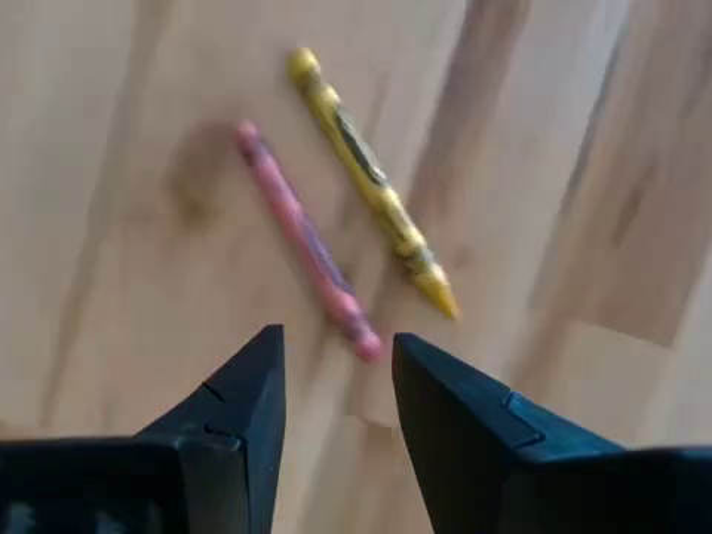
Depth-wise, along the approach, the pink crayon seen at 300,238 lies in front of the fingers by 4.7 cm.
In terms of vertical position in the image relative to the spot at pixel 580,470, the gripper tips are further up.
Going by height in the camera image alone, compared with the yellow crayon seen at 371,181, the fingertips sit lower.
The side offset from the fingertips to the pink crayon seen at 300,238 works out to 1.2 cm left.
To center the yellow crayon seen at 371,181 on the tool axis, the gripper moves 1.0 cm right and 2.8 cm up.
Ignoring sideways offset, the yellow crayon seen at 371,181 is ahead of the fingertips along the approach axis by 5.2 cm.
